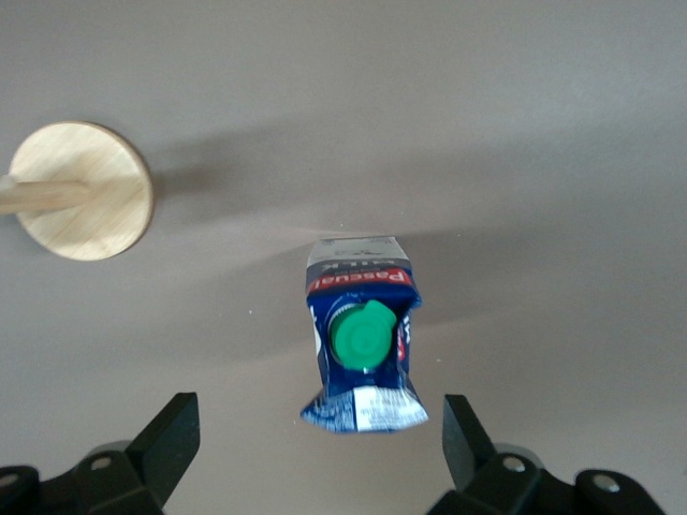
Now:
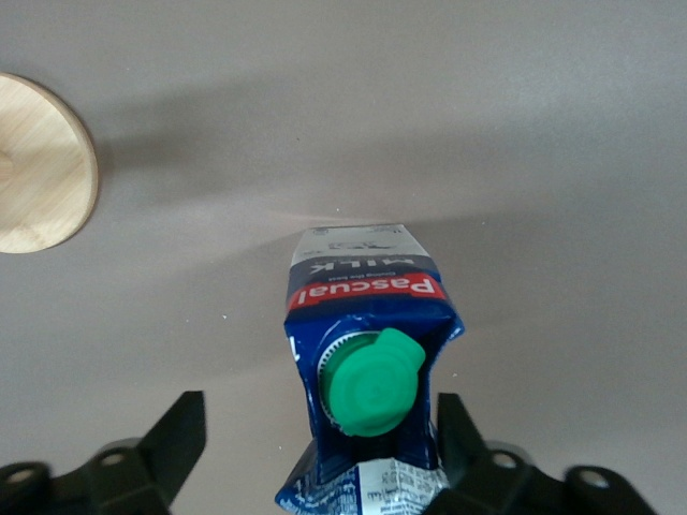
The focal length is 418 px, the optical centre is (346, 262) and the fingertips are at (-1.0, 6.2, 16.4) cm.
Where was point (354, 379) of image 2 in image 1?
[350, 332]
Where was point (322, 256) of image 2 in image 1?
[330, 260]
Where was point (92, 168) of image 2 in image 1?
[149, 194]
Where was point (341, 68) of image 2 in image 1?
[347, 112]
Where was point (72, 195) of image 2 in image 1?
[133, 215]
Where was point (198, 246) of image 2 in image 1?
[229, 254]
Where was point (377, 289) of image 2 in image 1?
[366, 278]
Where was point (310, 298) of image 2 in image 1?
[322, 285]
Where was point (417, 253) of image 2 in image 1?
[399, 257]
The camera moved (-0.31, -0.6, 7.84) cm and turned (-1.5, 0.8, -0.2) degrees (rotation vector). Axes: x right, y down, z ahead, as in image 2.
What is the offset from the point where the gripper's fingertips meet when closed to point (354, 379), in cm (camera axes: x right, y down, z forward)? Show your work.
Same point in image 1: (350, 332)
Lens distortion: small
Without the rotation = (350, 332) rotated by (1.5, -0.8, 0.2) degrees = (344, 321)
Parallax in y = 321 − 379 = -58 px
Pixels from centre = 321 − 262 = 59 px
Depth = (focal length × move down − pixels from centre × move ahead) / parallax = (418 × (-0.6) − 59 × 7.84) / (-58) = (-250.8 − 462.56) / (-58) = -713.36 / (-58) = 12.3 cm
Right of the camera = (x − centre x) × depth / focal length = (354 − 346) × 12.3 / 418 = 0.2 cm
Down from the camera = (y − centre y) × depth / focal length = (379 − 262) × 12.3 / 418 = 3.4 cm
From the fingertips = (right, down, depth) − fingertips = (0.2, 3.4, 12.3) − (-1.0, 6.2, 16.4) = (1.2, -2.8, -4.1) cm
Between the fingers? no
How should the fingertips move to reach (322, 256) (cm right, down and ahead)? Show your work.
Same point in image 1: (330, 260)
Lens distortion: small
Without the rotation = (330, 260) rotated by (1.5, -0.8, 0.2) degrees = (324, 249)
Parallax in y = 249 − 256 = -7 px, too small to triangulate
Depth by eye ≈ 20.0 cm
Right of the camera = (x − centre x) × depth / focal length = (322 − 346) × 20.0 / 418 = -1.1 cm
Down from the camera = (y − centre y) × depth / focal length = (256 − 262) × 20.0 / 418 = -0.3 cm
From the fingertips = (right, down, depth) − fingertips = (-1.1, -0.3, 20.0) − (-1.0, 6.2, 16.4) = (-0.1, -6.5, 3.6) cm
Between the fingers? no
